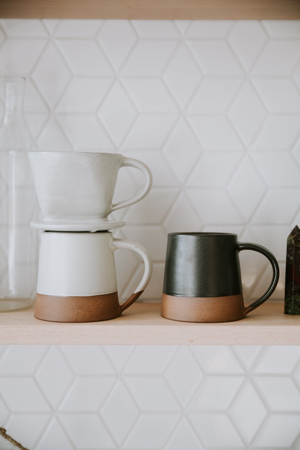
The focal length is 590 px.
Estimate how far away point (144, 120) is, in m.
0.756
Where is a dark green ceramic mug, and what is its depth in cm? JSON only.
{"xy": [208, 277], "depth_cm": 61.5}
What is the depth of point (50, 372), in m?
0.775
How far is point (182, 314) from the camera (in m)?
0.618
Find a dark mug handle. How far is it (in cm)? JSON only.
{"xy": [274, 268], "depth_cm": 64.5}
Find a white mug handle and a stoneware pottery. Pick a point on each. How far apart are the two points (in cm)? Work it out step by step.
White mug handle: at (146, 263), depth ~ 64.3 cm
Stoneware pottery: at (80, 188), depth ~ 61.3 cm
Offset in the image plane ~ 10.6 cm
Depth offset = 64.3 - 61.3 = 3.0 cm
Distance = sqrt(offset in the image plane**2 + depth offset**2) = sqrt(10.6**2 + 3.0**2) = 11.0 cm
